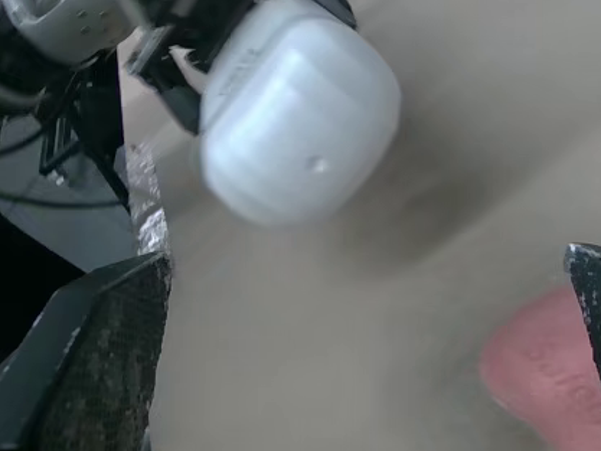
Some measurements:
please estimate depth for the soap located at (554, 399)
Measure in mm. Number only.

151

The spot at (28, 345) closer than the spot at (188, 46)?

yes

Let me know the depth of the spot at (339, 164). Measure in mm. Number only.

165

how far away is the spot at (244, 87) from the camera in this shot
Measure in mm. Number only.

174

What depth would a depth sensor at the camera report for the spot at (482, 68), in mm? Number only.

268

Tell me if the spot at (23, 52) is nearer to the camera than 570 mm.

yes

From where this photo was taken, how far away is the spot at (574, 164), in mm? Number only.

211

